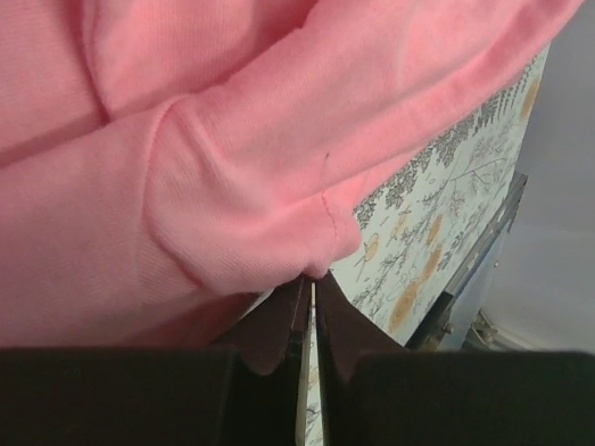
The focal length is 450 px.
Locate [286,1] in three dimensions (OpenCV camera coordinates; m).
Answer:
(-0.002, -0.048, 0.096)

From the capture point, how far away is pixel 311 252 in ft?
0.382

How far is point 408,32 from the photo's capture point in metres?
0.096

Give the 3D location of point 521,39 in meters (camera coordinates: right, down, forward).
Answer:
(0.069, -0.057, 0.134)

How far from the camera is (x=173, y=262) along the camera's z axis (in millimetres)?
83

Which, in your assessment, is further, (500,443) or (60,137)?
(60,137)

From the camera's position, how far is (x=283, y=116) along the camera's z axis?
8.3 centimetres

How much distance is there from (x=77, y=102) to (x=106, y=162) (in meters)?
0.014

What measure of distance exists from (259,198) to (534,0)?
111mm

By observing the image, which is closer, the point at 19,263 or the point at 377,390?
the point at 377,390

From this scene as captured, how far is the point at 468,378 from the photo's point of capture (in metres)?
0.032

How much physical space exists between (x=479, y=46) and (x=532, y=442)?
0.396 ft

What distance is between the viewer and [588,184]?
45.0cm

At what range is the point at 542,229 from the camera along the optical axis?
0.521 metres

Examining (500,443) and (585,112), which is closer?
(500,443)

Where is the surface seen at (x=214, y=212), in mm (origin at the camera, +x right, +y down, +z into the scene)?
(-16, -2, 85)

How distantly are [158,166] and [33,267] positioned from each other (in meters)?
0.023

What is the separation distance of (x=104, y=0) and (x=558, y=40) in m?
0.429

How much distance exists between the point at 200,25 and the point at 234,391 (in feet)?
0.221

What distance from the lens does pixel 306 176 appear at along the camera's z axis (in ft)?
0.362

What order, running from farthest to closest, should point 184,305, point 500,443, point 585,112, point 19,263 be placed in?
point 585,112 → point 184,305 → point 19,263 → point 500,443

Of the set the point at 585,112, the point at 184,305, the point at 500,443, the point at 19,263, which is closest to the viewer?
the point at 500,443

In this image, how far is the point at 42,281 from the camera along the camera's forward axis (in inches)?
2.65
